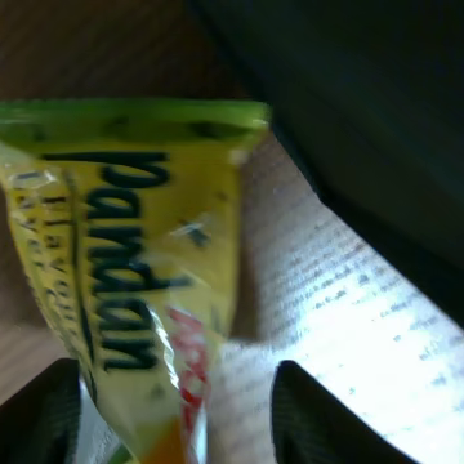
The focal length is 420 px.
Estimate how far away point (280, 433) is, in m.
0.087
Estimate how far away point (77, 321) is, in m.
0.078
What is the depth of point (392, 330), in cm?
10.4
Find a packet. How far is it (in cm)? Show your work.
Location: (114, 168)
Edge pixels: (114, 99), (114, 429)
Apparent size = 429 - 99 = 330 px
Actual size: about 6.2 cm
Distance = focal length * actual size / apparent size = 420 * 6.2 / 330 = 7.9 cm
